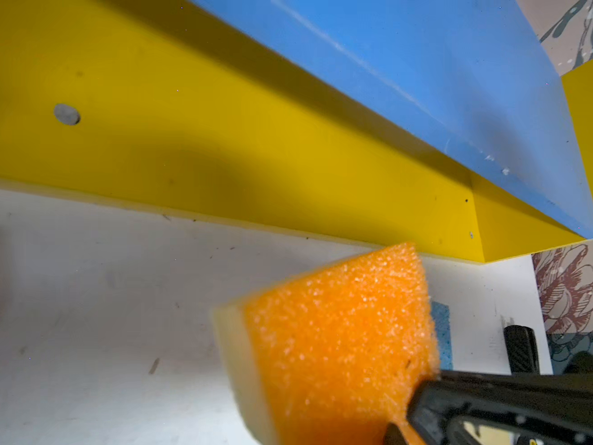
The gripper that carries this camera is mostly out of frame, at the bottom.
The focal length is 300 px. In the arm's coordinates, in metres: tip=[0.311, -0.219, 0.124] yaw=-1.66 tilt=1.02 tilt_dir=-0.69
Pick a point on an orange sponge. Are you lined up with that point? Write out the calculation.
Orange sponge: at (329, 345)
Where the gripper would land, going straight down: (338, 439)
Offset right in the picture ≈ -0.017 m
Offset up in the picture ≈ 0.025 m
Picture right, in the arm's axes = (cos(yaw), sin(yaw)) = (cos(-1.66), sin(-1.66)) = (-0.089, -0.996)
Picture up, in the arm's axes = (-sin(yaw), cos(yaw)) = (0.996, -0.089)
Move = offset right * picture right + offset up * picture up = -0.017 * (-0.089, -0.996) + 0.025 * (0.996, -0.089) = (0.026, 0.015) m
New position = tip + move = (0.311, -0.219) + (0.026, 0.015) = (0.337, -0.204) m
Length of the move = sqrt(0.026^2 + 0.015^2) = 0.030 m
Lined up (within 0.02 m)? 0.030 >= 0.02, so no
